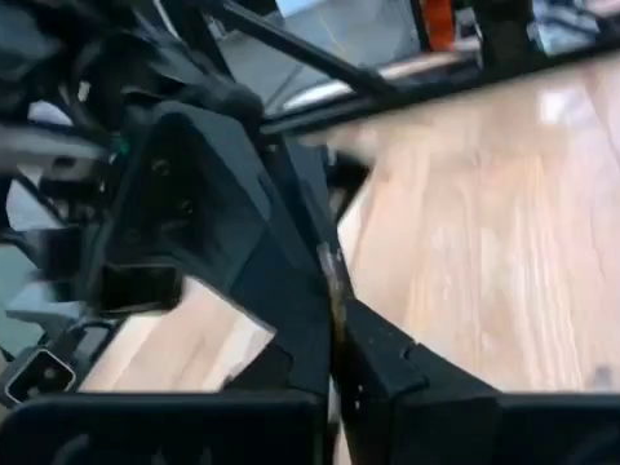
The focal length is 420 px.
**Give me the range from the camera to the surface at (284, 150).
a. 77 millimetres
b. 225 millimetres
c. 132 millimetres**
c

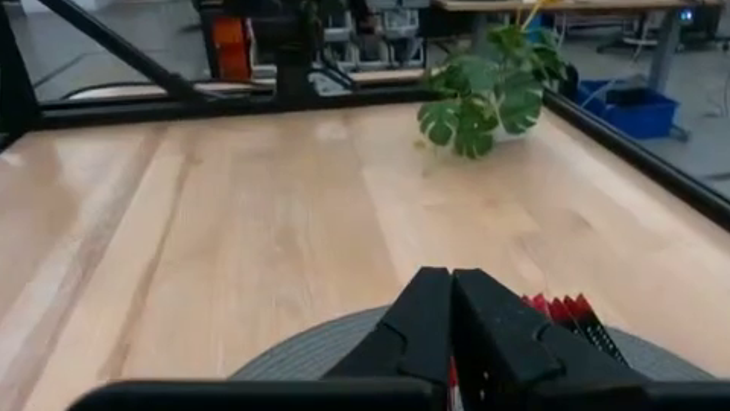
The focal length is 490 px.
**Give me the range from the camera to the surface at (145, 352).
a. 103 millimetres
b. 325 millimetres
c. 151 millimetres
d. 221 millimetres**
b

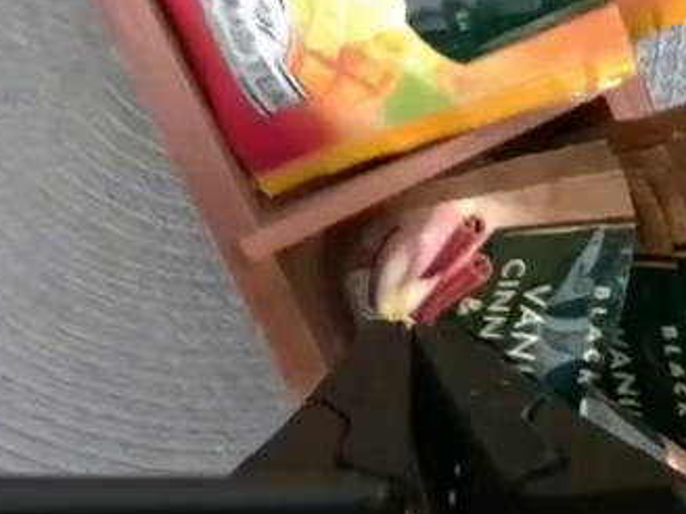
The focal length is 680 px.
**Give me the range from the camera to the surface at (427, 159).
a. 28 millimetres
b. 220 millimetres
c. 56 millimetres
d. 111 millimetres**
d

